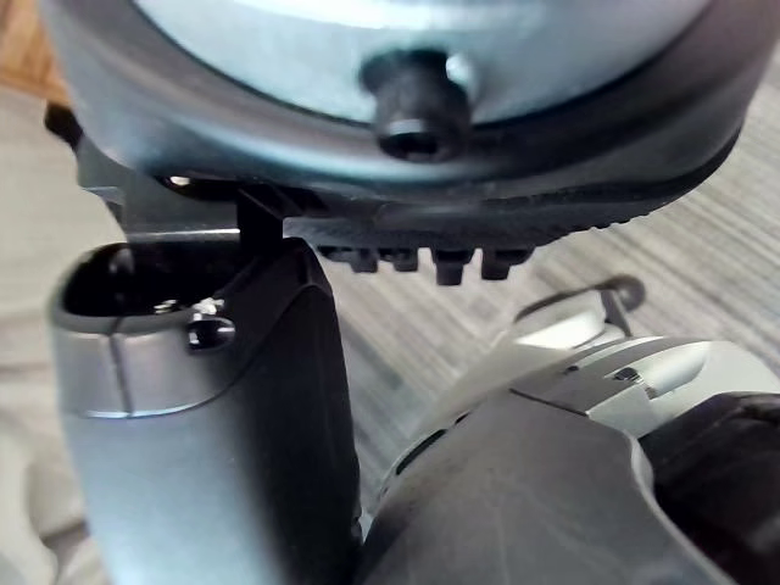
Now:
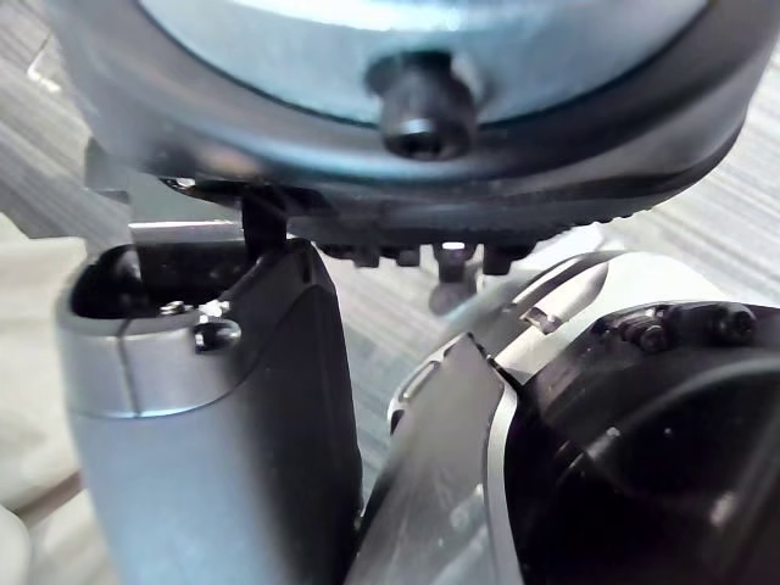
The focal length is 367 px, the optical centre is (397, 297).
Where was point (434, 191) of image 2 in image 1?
on the gripper
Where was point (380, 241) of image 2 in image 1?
on the gripper
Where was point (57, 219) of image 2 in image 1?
hidden
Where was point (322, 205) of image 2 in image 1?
on the gripper
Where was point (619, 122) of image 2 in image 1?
on the gripper
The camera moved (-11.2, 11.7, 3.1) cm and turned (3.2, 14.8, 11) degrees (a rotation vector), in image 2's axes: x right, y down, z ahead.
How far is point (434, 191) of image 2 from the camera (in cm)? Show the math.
Match in image 1: it moves with the camera, so can't triangulate
Depth by eye: about 5.8 cm
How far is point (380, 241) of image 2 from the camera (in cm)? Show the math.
Match in image 1: it moves with the camera, so can't triangulate
Depth by eye: about 8.4 cm
